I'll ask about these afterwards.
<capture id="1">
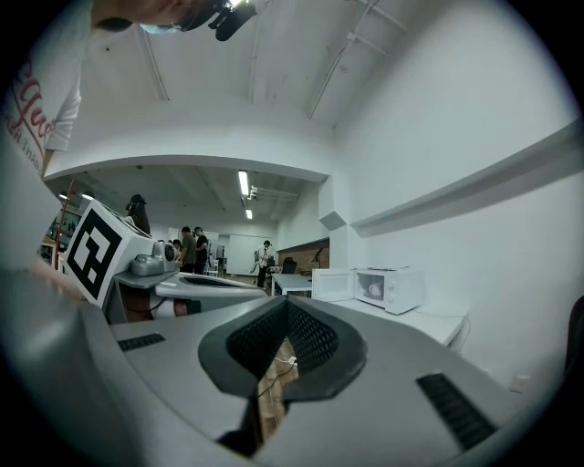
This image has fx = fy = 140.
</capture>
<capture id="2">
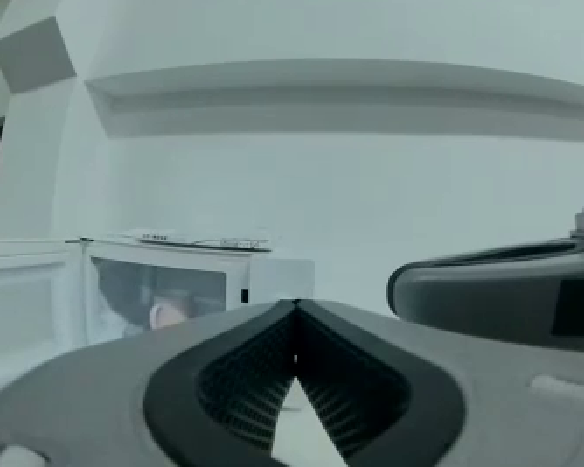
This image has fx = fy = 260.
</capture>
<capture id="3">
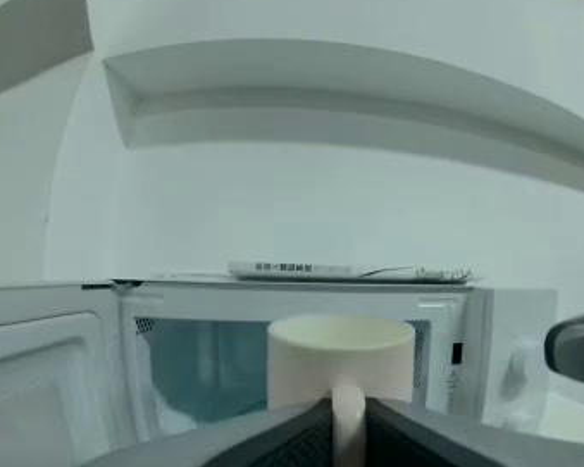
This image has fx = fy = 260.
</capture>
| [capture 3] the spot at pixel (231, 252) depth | 0.6 meters. |
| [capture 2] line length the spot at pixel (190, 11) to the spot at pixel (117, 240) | 0.7 meters. |
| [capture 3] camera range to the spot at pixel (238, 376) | 0.5 meters. |
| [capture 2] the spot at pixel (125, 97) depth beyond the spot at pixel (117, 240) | 0.3 meters. |
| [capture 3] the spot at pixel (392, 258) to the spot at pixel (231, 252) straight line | 0.4 meters. |
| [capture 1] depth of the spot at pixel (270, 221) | 6.4 meters. |
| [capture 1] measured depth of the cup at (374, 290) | 0.9 meters. |
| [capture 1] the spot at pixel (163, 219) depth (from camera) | 5.1 meters. |
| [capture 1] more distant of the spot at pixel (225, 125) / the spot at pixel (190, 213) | The spot at pixel (190, 213). |
